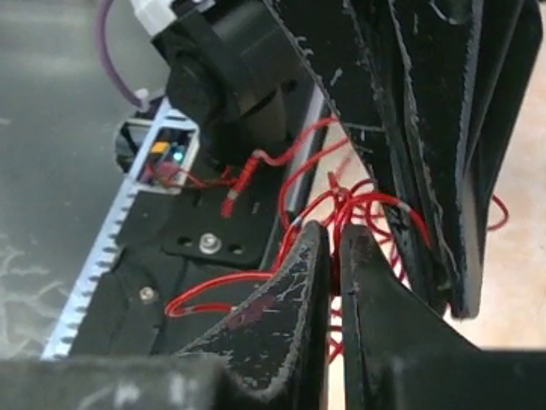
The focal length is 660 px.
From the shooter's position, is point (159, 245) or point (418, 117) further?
point (159, 245)

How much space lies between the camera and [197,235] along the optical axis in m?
0.453

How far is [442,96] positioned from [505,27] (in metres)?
0.018

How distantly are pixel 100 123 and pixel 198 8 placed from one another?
0.199 m

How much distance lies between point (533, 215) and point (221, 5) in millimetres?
247

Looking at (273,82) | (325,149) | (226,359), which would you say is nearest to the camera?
(226,359)

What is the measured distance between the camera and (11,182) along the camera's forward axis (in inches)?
20.07

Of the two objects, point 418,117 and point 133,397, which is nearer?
point 133,397

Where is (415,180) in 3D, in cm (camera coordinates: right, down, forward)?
(3.1, -0.5, 13.8)

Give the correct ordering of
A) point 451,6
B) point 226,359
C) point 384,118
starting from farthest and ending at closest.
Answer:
point 384,118 > point 451,6 > point 226,359

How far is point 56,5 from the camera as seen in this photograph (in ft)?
2.036

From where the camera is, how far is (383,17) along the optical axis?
0.406 feet

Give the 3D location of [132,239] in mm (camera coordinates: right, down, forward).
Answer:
(-93, 23, 465)

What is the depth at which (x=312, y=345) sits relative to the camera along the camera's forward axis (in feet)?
0.272

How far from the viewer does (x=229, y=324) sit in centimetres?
9.2

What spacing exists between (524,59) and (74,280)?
14.62 inches

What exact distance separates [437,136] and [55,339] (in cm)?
36.5

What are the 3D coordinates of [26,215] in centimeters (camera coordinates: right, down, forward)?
(-17.2, 0.6, 49.2)

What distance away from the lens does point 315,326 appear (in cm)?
8.9

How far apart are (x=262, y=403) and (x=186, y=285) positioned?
40.3cm

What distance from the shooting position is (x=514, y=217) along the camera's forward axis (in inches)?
16.99

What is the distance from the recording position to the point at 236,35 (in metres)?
0.368

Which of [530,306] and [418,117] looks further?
[530,306]
